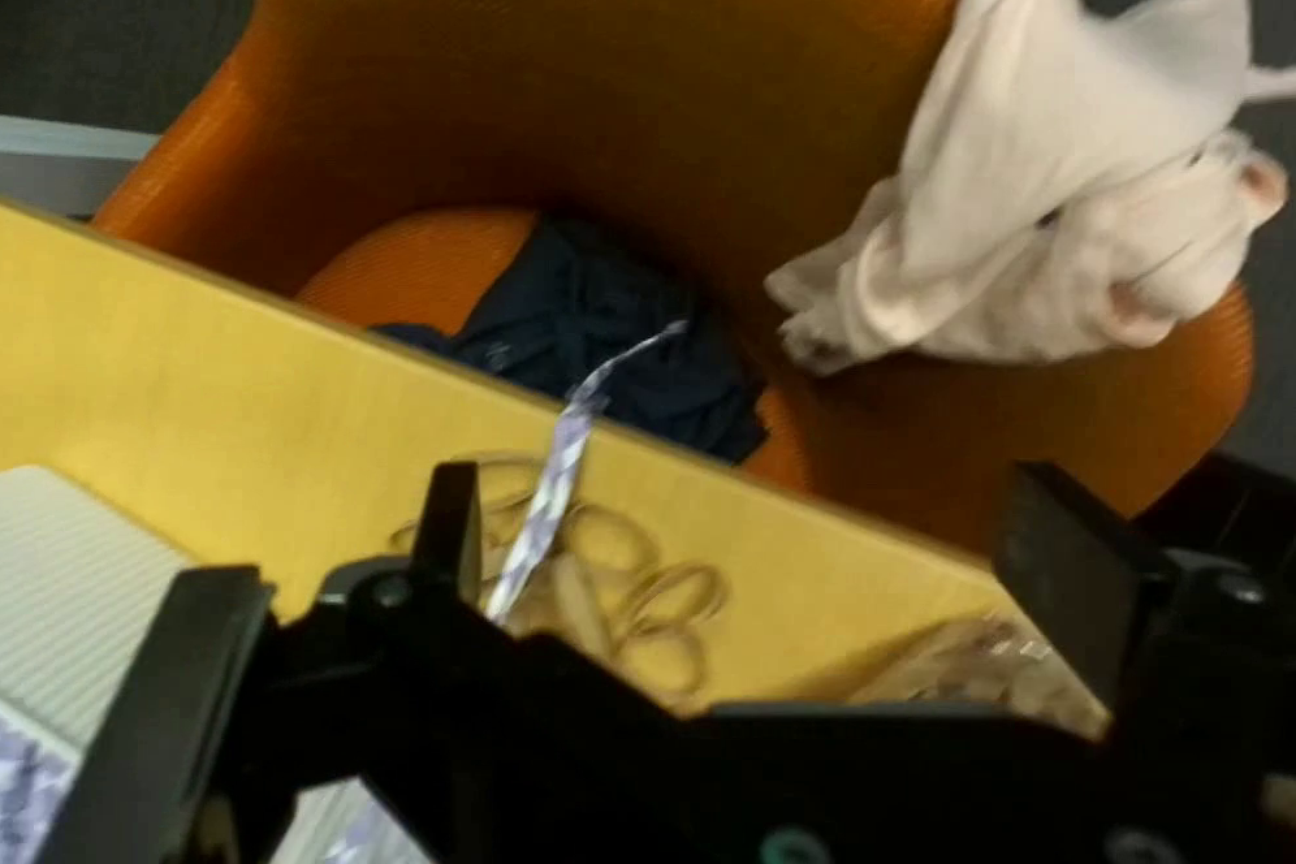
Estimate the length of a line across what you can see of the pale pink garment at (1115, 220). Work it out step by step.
Physical size: about 13.5 cm
Opposite edges: (917, 109), (1229, 284)
Size in the image = sqrt((1229 - 917)^2 + (284 - 109)^2) = 358 px
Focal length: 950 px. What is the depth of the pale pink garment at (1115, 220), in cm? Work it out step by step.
Distance from the camera = focal length * physical size / size in the image = 950 * 13.5 / 358 = 35.8 cm
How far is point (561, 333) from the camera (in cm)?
69.8
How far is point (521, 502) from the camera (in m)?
0.46
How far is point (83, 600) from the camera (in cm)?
42.5
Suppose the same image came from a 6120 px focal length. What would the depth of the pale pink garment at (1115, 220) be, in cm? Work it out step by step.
Distance from the camera = focal length * physical size / size in the image = 6120 * 13.5 / 358 = 230.8 cm
